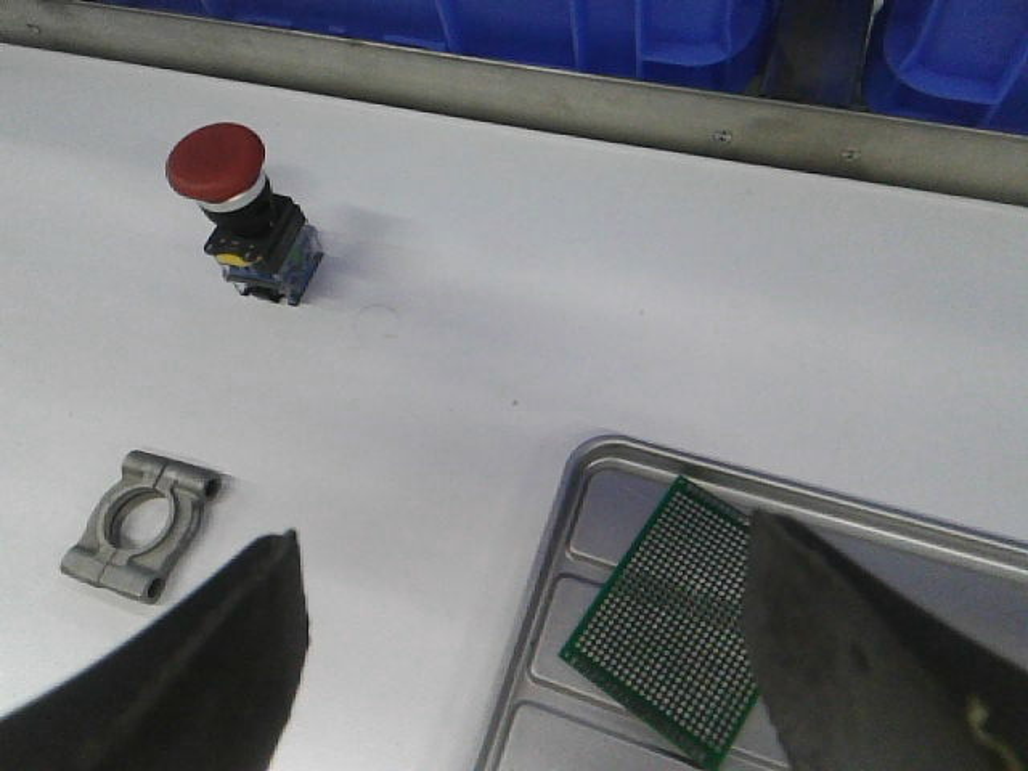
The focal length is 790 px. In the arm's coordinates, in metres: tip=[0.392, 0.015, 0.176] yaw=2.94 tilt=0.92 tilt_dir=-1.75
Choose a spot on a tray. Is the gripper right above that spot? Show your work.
Tray: pixel (554, 723)
Where the gripper would land: (548, 738)
Gap right in the picture ≈ 0.002 m
Gap up in the picture ≈ 0.005 m
Picture right, in the arm's axes = (cos(yaw), sin(yaw)) = (cos(2.94), sin(2.94)) = (-0.980, 0.200)
Picture up, in the arm's axes = (-sin(yaw), cos(yaw)) = (-0.200, -0.980)
Move = gap right × picture right + gap up × picture up = 0.002 × (-0.980, 0.200) + 0.005 × (-0.200, -0.980) = (-0.003, -0.004) m
New position = tip + move = (0.392, 0.015) + (-0.003, -0.004) = (0.389, 0.011) m
Distance to move = √((-0.003)² + (-0.004)²) = 0.005 m
Lined up (within 0.02 m)? 0.005 < 0.02, so yes
